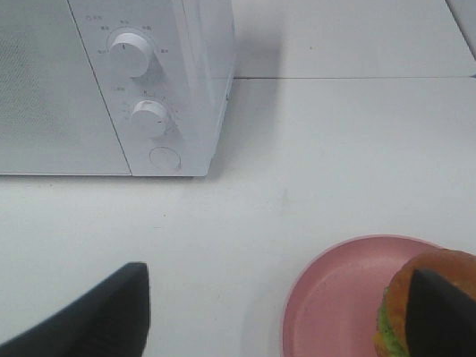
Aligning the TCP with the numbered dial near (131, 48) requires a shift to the left.
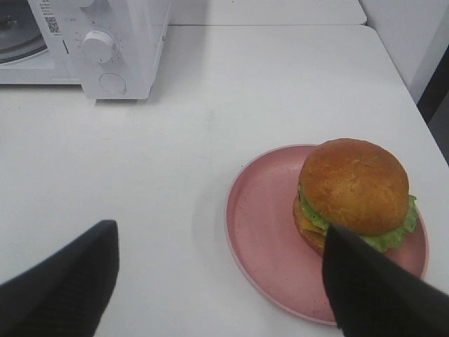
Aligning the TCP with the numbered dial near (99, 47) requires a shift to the left.
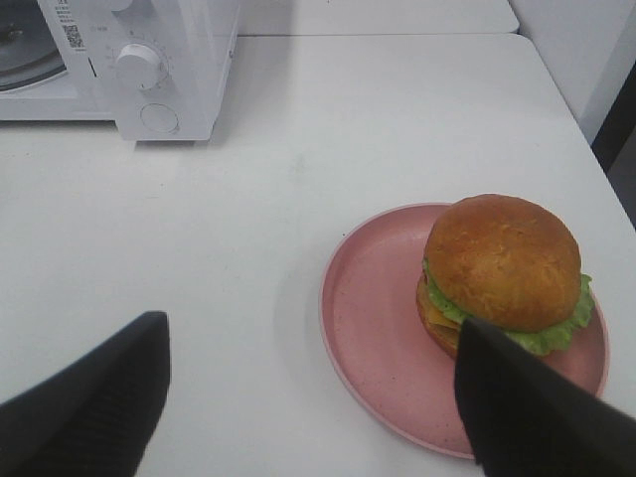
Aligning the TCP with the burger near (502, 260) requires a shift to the right.
